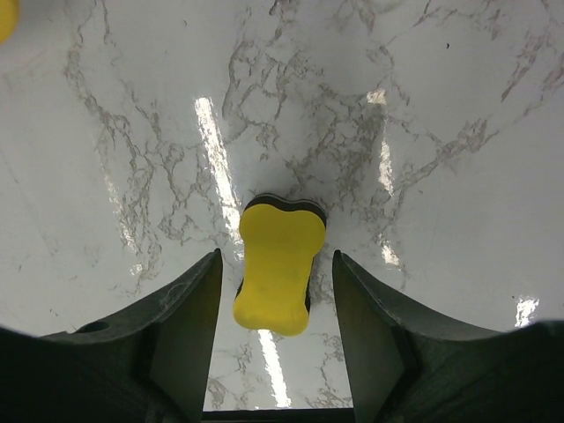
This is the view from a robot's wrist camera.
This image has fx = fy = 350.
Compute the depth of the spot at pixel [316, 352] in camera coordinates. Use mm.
About 203 mm.

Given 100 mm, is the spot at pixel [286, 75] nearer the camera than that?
No.

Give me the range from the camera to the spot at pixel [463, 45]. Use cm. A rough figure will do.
About 13 cm.

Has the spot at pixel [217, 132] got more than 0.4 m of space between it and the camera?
No.

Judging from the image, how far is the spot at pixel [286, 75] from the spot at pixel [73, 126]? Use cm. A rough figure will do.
About 11 cm.

